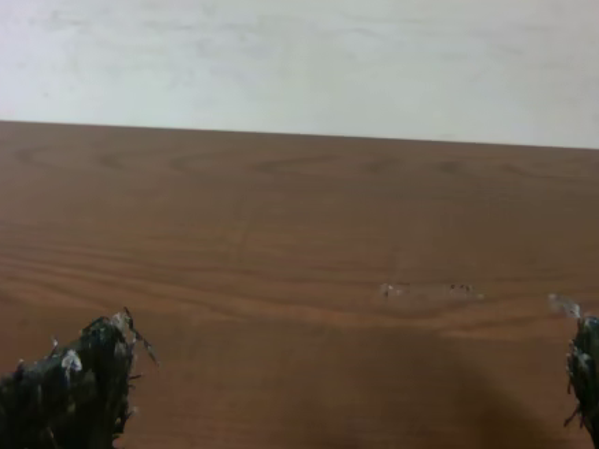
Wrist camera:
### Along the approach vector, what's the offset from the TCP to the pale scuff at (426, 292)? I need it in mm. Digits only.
222

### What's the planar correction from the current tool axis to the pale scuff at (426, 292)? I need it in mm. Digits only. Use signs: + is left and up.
[-68, -143]

